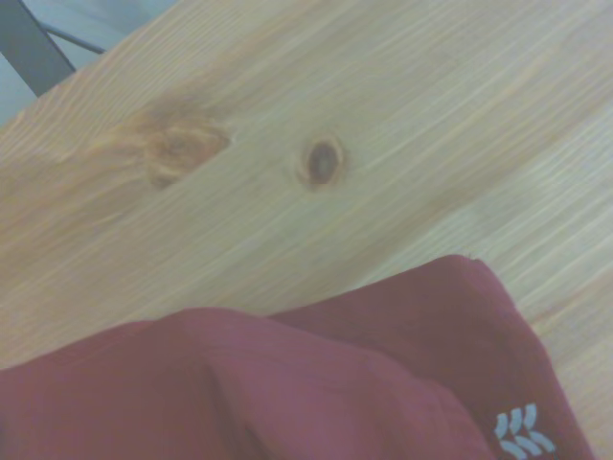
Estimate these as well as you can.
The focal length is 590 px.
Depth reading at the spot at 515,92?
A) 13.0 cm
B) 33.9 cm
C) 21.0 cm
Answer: C
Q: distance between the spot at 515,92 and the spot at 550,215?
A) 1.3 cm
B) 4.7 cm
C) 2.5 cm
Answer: B
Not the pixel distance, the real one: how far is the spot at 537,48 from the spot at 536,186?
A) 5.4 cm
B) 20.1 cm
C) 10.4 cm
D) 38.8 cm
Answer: A
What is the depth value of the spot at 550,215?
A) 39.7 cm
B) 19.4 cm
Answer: B
